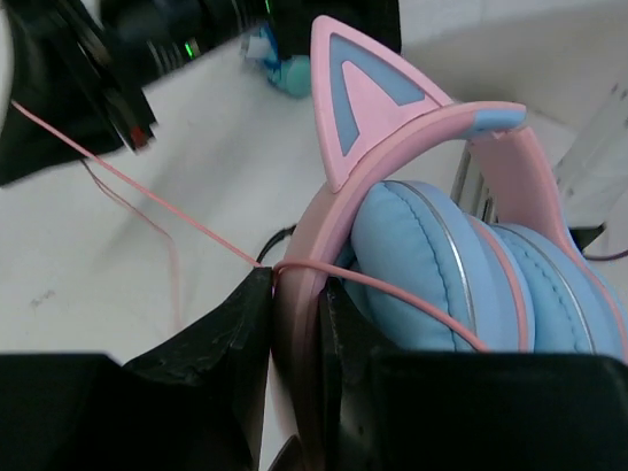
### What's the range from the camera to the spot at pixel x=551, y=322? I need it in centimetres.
12.6 centimetres

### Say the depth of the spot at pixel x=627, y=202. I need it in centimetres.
72.2 centimetres

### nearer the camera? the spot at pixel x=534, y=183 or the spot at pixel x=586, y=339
The spot at pixel x=586, y=339

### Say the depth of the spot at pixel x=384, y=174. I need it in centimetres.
13.2 centimetres

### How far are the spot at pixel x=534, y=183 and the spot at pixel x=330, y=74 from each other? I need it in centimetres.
8.6 centimetres

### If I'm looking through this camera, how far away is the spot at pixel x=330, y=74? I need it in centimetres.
13.2 centimetres

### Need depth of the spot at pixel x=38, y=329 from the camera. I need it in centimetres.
45.6 centimetres

